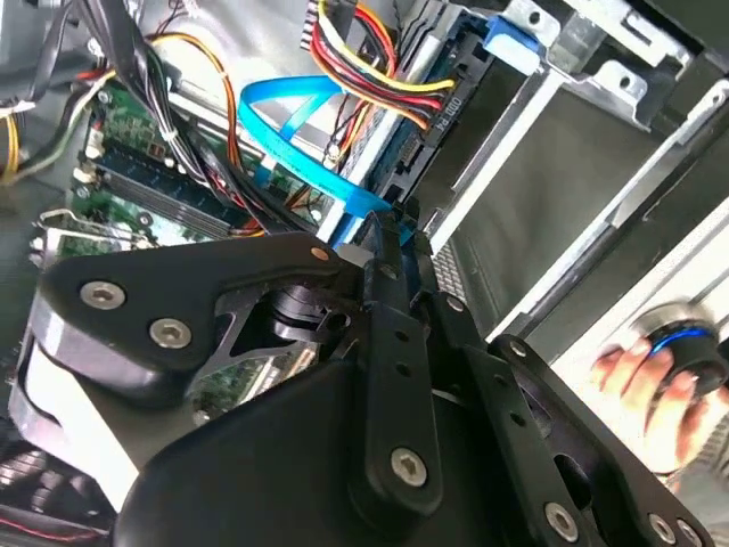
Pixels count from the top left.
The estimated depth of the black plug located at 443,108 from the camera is 6 inches.
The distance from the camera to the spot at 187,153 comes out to 9 inches.
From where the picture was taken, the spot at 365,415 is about 3 inches away.
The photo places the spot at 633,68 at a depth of 5 inches.
